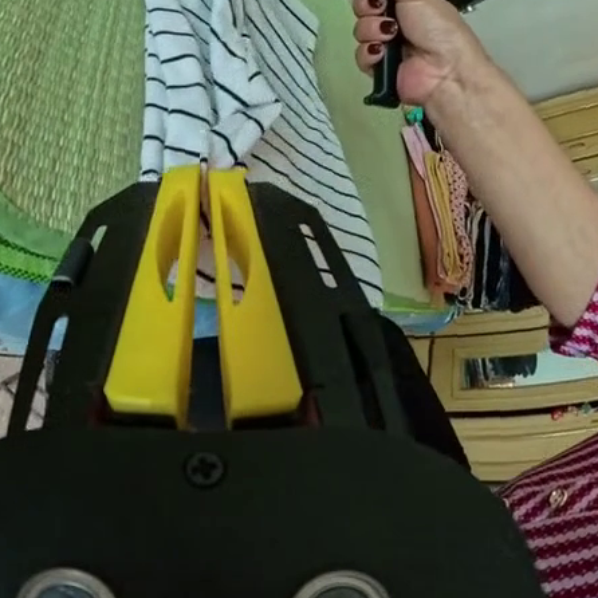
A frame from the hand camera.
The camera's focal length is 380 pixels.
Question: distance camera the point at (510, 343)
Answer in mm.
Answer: The depth is 1621 millimeters.

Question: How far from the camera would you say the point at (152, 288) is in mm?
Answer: 79 millimeters, roughly.

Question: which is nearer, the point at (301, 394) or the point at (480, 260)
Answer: I'd say the point at (301, 394).

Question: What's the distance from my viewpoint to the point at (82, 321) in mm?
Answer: Close to 70 millimeters.

